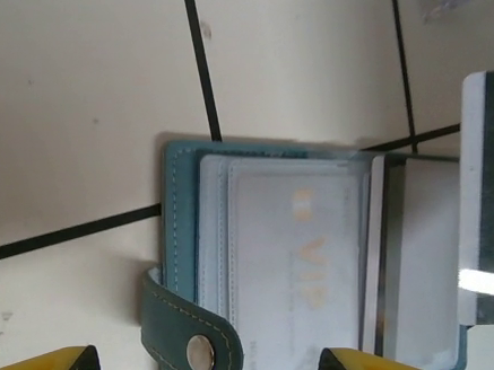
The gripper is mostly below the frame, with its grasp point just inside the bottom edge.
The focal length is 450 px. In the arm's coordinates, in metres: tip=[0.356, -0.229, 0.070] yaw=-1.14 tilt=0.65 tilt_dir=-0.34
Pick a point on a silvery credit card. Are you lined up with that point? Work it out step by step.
Silvery credit card: pixel (296, 213)
Going straight down, the gripper lands at: (137, 319)
Error right in the image ≈ 0.061 m
Error up in the image ≈ 0.030 m
Image right, in the arm's axes = (cos(yaw), sin(yaw)) = (cos(-1.14), sin(-1.14)) = (0.418, -0.909)
Image up, in the arm's axes = (-sin(yaw), cos(yaw)) = (0.909, 0.418)
Move = error right * image right + error up * image up = 0.061 * (0.418, -0.909) + 0.030 * (0.909, 0.418) = (0.053, -0.043) m
New position = tip + move = (0.356, -0.229) + (0.053, -0.043) = (0.409, -0.272) m
Length of the move = sqrt(0.053^2 + (-0.043)^2) = 0.068 m
Lined up (within 0.02 m)? 0.068 >= 0.02, so no
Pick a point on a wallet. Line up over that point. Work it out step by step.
Wallet: pixel (303, 248)
Going straight down, the gripper lands at: (137, 319)
Error right in the image ≈ 0.064 m
Error up in the image ≈ 0.018 m
Image right, in the arm's axes = (cos(yaw), sin(yaw)) = (cos(-1.14), sin(-1.14)) = (0.418, -0.909)
Image up, in the arm's axes = (-sin(yaw), cos(yaw)) = (0.909, 0.418)
Move = error right * image right + error up * image up = 0.064 * (0.418, -0.909) + 0.018 * (0.909, 0.418) = (0.043, -0.051) m
New position = tip + move = (0.356, -0.229) + (0.043, -0.051) = (0.399, -0.280) m
Length of the move = sqrt(0.043^2 + (-0.051)^2) = 0.067 m
Lined up already (within 0.02 m)? 0.067 >= 0.02, so no
